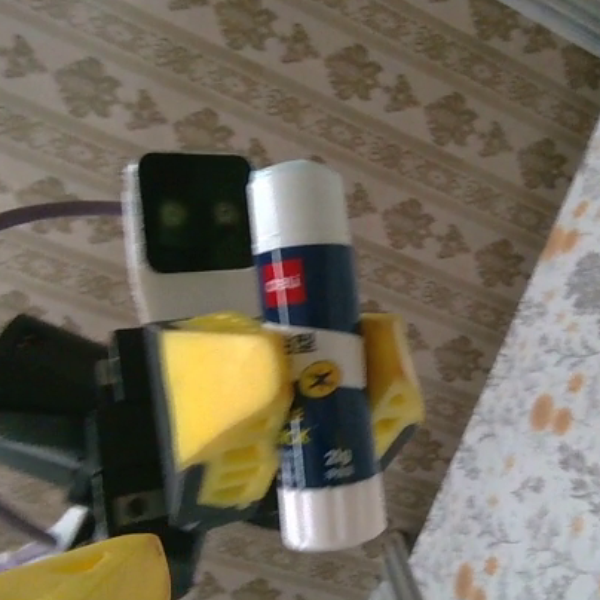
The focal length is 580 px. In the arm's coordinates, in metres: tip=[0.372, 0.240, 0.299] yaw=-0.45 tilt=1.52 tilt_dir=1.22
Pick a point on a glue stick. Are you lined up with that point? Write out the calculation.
Glue stick: at (330, 477)
Going straight down, the gripper lands: right of the picture
Offset right in the picture ≈ -0.022 m
Offset up in the picture ≈ 0.037 m
Picture right, in the arm's axes = (cos(yaw), sin(yaw)) = (cos(-0.45), sin(-0.45)) = (0.900, -0.435)
Picture up, in the arm's axes = (-sin(yaw), cos(yaw)) = (0.435, 0.900)
Move = offset right × picture right + offset up × picture up = -0.022 × (0.900, -0.435) + 0.037 × (0.435, 0.900) = (-0.004, 0.043) m
Target = tip + move = (0.372, 0.240) + (-0.004, 0.043) = (0.368, 0.283) m
Distance to move = √((-0.004)² + 0.043²) = 0.043 m
Lined up (within 0.02 m)? 0.043 ≥ 0.02, so no
